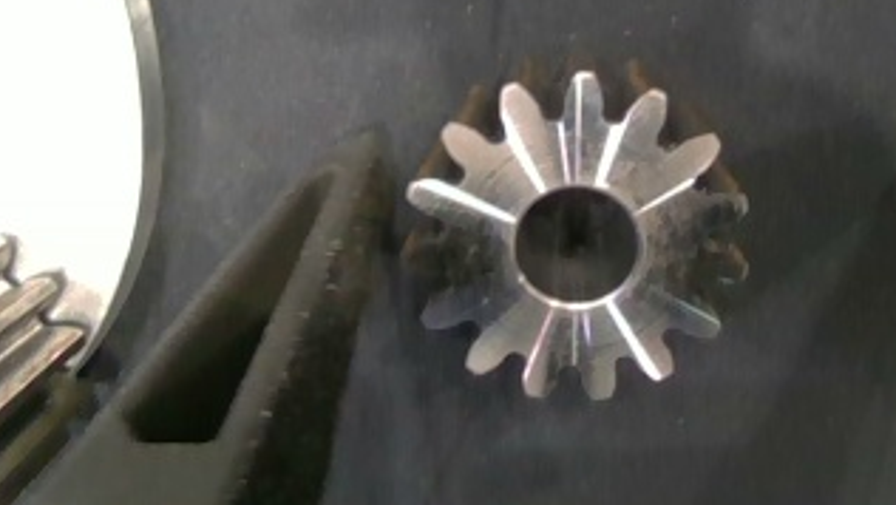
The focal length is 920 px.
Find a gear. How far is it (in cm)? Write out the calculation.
Location: (579, 217)
Endpoints: (455, 251), (737, 218)
Size in the image = √((737 − 455)² + (251 − 218)²) = 284 px
Physical size ≈ 3.3 cm
Distance from the camera = focal length × physical size / size in the image = 920 × 3.3 / 284 = 10.7 cm
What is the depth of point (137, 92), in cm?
12.2
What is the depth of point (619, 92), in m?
0.129
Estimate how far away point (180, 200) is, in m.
0.133
